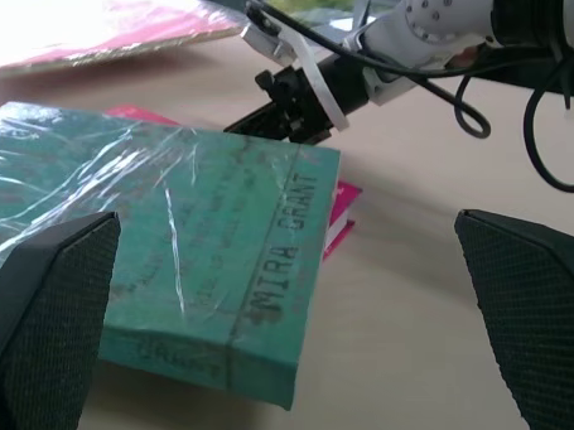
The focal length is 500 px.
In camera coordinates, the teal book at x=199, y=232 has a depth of two hundred twenty-five millimetres.
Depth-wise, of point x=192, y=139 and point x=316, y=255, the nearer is point x=316, y=255.
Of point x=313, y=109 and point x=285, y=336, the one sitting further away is point x=313, y=109.
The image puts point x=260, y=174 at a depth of two hundred sixty-five millimetres.
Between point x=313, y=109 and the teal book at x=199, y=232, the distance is one hundred seventy millimetres.
